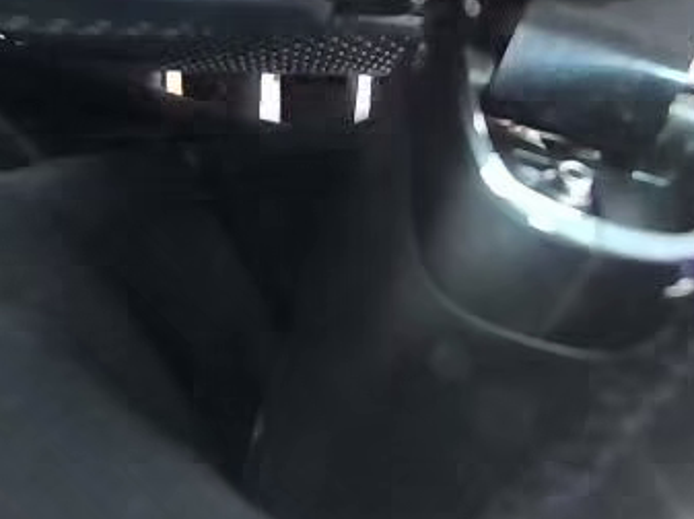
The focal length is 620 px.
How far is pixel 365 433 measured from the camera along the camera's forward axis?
0.08 m

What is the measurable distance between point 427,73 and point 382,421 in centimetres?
4.3

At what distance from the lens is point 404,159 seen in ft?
0.25

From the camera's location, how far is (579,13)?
0.210 feet

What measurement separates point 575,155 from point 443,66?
0.02 m

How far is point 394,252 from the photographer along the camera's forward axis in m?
0.08

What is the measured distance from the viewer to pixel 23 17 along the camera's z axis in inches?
2.63

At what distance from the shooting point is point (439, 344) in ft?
0.25

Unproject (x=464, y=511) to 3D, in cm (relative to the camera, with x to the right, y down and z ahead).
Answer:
(1.2, 2.7, 7.2)

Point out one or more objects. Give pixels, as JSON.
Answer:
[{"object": "black cloth", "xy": [13, 437]}]

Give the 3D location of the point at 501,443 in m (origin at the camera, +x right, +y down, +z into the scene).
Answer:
(0.016, 0.020, 0.072)

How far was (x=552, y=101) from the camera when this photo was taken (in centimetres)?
7.1

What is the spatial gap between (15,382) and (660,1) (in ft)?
0.27

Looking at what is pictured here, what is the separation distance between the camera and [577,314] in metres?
0.07

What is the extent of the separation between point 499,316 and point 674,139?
28 millimetres
